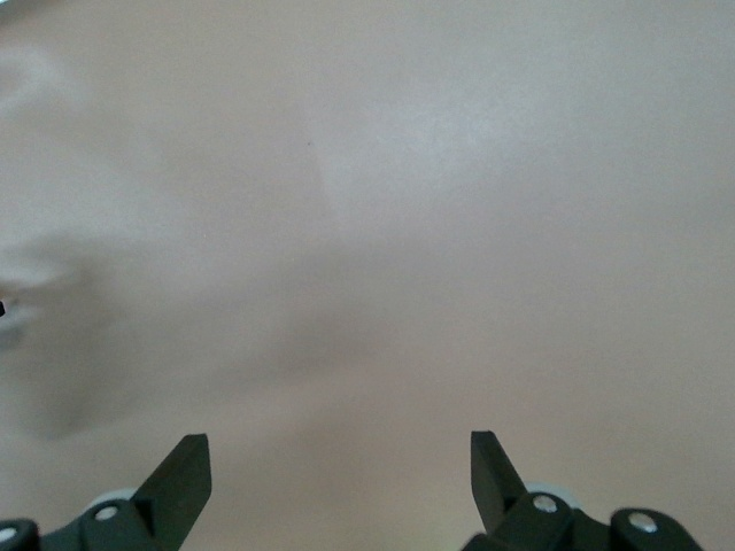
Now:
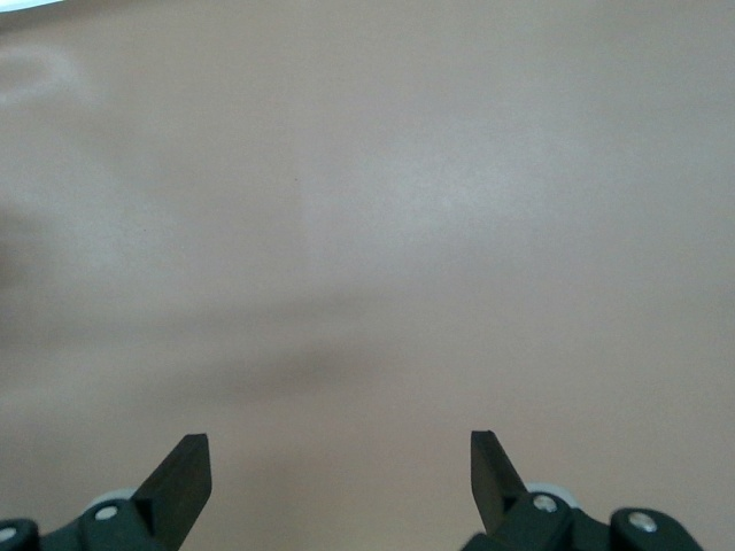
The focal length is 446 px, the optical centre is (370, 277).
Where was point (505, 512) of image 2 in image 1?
on the gripper
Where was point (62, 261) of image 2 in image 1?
[87, 271]
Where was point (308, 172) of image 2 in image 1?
[320, 134]
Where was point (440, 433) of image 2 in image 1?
[499, 379]
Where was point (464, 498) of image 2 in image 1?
[533, 439]
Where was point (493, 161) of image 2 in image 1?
[514, 86]
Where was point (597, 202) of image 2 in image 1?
[633, 111]
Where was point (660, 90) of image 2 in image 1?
out of view
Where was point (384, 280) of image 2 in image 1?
[418, 234]
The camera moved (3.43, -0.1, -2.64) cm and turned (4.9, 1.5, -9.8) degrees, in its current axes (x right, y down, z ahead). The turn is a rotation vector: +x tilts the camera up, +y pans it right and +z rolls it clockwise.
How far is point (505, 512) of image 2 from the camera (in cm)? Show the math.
In image 1: it moves with the camera, so can't triangulate
Depth by eye ≈ 11.3 cm
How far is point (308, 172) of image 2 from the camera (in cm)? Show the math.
In image 1: (320, 134)
Lens distortion: small
Corrected for the turn = (320, 134) rotated by (-4.9, -1.5, 9.8) degrees = (331, 167)
Disparity in x = 331 - 308 = 23 px
Pixels from centre = 331 - 370 = -39 px
Depth = (focal length × move right - pixels from centre × move ahead) / disparity = (446 × 3.43 - (-39) × (-2.64)) / 23 = (1529.78 - 102.96) / 23 = 1426.82 / 23 = 62.0 cm
